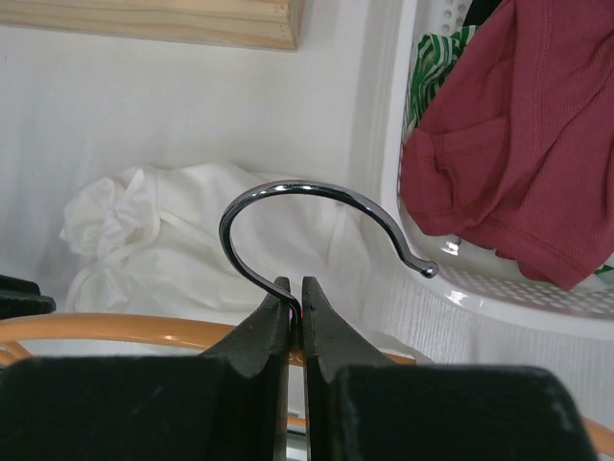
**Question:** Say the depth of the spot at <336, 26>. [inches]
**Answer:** About 12.8 in

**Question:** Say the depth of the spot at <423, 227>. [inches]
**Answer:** About 10.4 in

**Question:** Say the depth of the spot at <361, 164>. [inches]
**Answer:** About 12.5 in

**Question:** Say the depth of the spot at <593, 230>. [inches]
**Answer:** About 9.3 in

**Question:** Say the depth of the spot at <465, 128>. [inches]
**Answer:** About 10.3 in

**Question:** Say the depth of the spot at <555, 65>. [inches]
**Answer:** About 9.4 in

